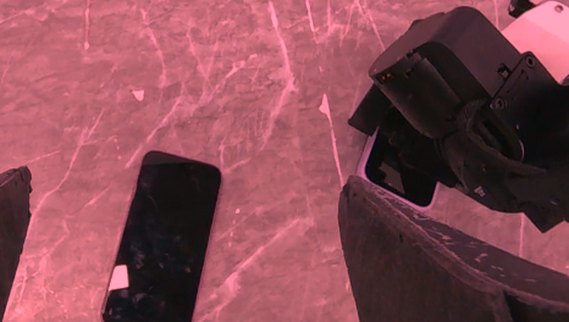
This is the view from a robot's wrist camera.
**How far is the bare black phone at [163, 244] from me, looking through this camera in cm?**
Around 42.4 cm

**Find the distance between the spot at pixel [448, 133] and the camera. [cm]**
Around 31.8 cm

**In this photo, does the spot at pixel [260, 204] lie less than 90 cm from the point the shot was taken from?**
Yep

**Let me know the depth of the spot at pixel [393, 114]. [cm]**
Around 44.9 cm

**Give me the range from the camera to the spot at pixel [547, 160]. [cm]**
Around 28.3 cm

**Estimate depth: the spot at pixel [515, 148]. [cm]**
Around 29.7 cm

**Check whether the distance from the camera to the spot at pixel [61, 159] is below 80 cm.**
Yep

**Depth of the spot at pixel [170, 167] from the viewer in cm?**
Around 44.3 cm

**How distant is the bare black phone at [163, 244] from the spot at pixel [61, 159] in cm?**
Around 11.1 cm

